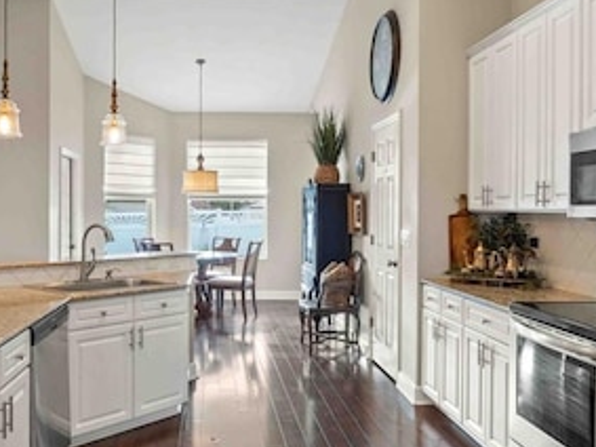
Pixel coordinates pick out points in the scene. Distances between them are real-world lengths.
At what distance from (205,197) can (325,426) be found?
615cm

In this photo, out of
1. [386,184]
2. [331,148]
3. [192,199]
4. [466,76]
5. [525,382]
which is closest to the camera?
[525,382]

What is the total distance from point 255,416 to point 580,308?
216 cm

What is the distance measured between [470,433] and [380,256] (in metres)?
2.18

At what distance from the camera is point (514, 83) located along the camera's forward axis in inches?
154

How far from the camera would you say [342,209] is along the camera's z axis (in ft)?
22.4

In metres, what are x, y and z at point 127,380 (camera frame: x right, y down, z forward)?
(-1.06, 0.97, 3.74)

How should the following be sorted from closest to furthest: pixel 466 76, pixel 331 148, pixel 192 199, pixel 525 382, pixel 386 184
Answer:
pixel 525 382 → pixel 466 76 → pixel 386 184 → pixel 331 148 → pixel 192 199

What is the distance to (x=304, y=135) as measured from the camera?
9.93 m

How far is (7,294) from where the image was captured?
11.6 ft

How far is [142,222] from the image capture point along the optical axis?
9.24 m

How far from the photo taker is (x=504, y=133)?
159 inches

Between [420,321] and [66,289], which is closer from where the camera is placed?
[66,289]

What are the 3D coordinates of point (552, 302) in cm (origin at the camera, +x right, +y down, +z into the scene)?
(127, 39, 332)

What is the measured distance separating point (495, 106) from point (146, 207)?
6293 mm

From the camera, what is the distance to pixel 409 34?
478cm

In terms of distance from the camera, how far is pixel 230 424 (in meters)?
4.05

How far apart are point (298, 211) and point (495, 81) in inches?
235

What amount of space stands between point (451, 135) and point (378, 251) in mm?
1608

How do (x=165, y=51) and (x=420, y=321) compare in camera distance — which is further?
(x=165, y=51)

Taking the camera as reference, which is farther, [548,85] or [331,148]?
[331,148]

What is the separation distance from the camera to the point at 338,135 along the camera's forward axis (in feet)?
24.0

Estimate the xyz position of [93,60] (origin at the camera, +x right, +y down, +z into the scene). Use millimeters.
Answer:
(-2643, -2104, 7619)
